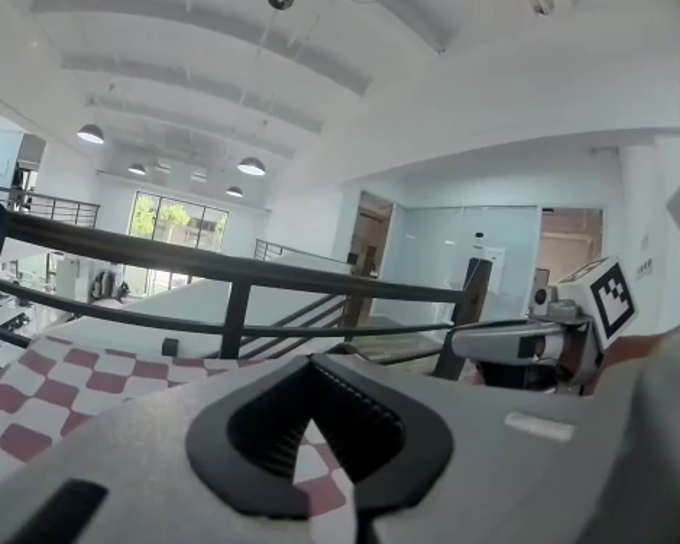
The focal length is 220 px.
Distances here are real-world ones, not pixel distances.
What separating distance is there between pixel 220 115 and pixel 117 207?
4075mm

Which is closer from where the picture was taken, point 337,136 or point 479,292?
point 479,292

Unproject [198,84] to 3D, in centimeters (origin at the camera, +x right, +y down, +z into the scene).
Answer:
(-240.9, -336.1, 258.0)

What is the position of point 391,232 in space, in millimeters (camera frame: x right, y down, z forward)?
(1053, -797, 4413)

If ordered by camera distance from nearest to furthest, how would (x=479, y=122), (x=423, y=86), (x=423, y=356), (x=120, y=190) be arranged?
(x=423, y=356)
(x=479, y=122)
(x=423, y=86)
(x=120, y=190)

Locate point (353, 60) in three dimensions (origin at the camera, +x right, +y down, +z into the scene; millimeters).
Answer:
(313, -2958, 2311)

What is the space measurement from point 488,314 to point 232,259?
370.6 centimetres

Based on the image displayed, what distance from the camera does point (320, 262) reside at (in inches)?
111.13

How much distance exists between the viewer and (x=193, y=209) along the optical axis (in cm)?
497.3

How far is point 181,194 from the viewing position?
15.665 ft

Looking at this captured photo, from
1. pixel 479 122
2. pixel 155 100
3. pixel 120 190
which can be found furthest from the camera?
pixel 120 190

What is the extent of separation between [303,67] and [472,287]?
3590 millimetres

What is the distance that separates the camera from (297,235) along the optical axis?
4.730 metres

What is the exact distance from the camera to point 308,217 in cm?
441.2

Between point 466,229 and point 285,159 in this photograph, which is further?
point 285,159

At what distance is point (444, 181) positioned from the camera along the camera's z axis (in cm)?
306.3

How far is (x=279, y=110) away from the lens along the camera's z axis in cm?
349.9

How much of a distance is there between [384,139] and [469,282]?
2.015 meters

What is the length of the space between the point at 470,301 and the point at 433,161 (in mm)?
1414

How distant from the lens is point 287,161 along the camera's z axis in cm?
518.3

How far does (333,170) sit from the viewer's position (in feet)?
11.202

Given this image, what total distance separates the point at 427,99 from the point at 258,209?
203.28 inches

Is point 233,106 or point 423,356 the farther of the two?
point 233,106
